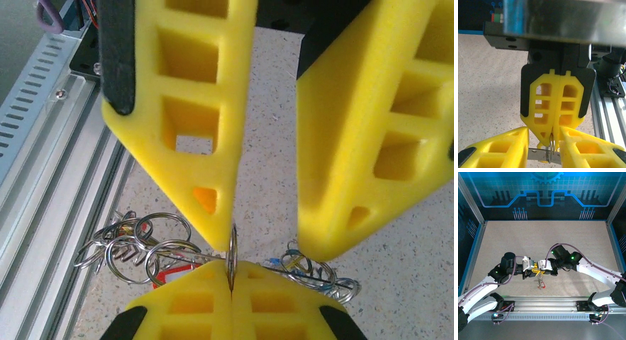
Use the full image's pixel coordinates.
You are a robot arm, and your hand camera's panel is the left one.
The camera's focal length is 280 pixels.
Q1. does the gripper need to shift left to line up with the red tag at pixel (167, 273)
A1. Yes

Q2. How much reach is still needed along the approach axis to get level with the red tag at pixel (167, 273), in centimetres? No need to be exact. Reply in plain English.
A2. In the pointing direction, the distance still to close between the jaws and the red tag at pixel (167, 273) is 12 centimetres.

